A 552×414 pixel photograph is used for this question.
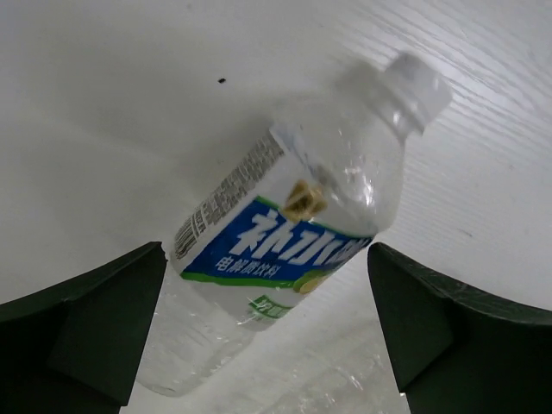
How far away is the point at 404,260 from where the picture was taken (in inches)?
4.55

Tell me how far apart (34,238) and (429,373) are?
22.5 cm

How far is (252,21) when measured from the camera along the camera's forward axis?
6.22 inches

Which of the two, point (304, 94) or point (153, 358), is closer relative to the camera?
point (304, 94)

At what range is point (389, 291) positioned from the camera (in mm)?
122

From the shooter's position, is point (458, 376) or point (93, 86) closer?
point (458, 376)

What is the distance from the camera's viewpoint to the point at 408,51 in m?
0.16

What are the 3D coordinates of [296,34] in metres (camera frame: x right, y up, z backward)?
(0.008, 0.084, -0.160)

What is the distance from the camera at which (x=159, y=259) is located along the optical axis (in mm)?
144

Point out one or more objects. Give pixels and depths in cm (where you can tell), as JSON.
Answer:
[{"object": "smooth printed film label", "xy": [267, 254]}, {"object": "table", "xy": [112, 103], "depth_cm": 17.4}, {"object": "labelled bottle", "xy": [362, 172]}]

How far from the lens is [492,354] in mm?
62

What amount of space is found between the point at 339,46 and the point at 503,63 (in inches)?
3.18

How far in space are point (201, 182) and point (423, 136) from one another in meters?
0.12

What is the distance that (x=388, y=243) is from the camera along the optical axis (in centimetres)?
20.1

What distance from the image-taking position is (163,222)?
0.655 feet

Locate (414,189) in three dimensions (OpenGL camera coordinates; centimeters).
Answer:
(7.6, 1.3, -18.8)

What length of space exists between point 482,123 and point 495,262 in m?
0.09

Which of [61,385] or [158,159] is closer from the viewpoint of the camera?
[61,385]
